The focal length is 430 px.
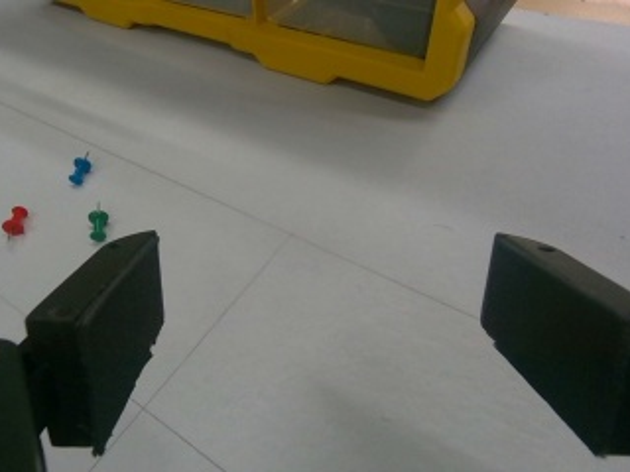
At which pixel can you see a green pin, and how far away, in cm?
[97,225], 19.0 cm

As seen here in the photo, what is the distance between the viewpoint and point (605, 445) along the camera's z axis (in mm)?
72

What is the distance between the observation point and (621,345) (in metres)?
0.069

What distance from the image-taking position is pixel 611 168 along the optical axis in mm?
224

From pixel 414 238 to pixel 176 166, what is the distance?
12.9 centimetres

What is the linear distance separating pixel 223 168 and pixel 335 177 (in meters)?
0.060

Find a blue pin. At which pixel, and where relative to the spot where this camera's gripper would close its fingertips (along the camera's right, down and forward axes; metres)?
(79, 170), offset (-0.124, -0.041, 0.103)

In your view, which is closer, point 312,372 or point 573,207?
point 312,372

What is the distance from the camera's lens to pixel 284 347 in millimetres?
158

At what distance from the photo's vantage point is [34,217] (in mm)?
201

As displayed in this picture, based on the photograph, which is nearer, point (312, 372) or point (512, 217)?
point (312, 372)

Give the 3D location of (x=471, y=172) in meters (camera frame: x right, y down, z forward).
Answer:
(0.079, -0.032, 0.222)

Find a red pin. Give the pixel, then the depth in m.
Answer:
[14,223], 0.189 m

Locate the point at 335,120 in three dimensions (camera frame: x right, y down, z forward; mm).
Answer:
(12, -67, 252)

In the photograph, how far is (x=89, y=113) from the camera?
0.859 feet

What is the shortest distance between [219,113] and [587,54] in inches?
9.87

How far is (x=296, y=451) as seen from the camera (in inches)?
5.28

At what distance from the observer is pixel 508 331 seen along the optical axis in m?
0.091

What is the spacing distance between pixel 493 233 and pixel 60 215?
8.05 inches

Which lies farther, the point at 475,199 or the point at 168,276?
the point at 475,199
